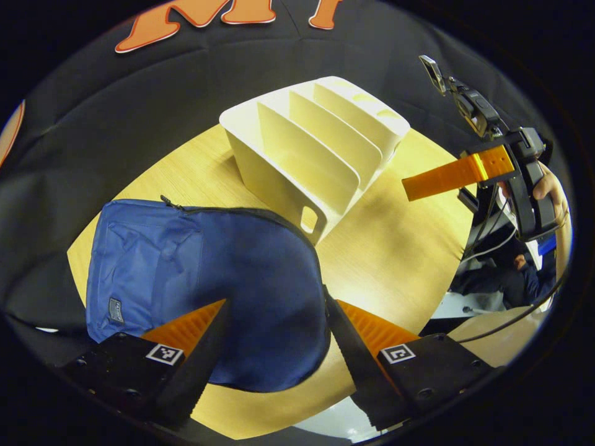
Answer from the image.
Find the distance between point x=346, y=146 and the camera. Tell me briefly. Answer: From where the picture was taken, point x=346, y=146 is about 364 millimetres away.
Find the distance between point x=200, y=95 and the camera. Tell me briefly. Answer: From where the picture was taken, point x=200, y=95 is about 361 millimetres away.
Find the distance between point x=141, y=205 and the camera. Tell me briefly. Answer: From where the picture was taken, point x=141, y=205 is about 267 millimetres away.
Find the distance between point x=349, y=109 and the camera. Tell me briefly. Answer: From where the picture was taken, point x=349, y=109 is about 379 millimetres away.
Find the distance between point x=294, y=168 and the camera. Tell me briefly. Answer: From where the picture was taken, point x=294, y=168 is about 392 millimetres away.
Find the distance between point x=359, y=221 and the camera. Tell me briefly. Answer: From where the picture was taken, point x=359, y=221 is about 406 millimetres away.
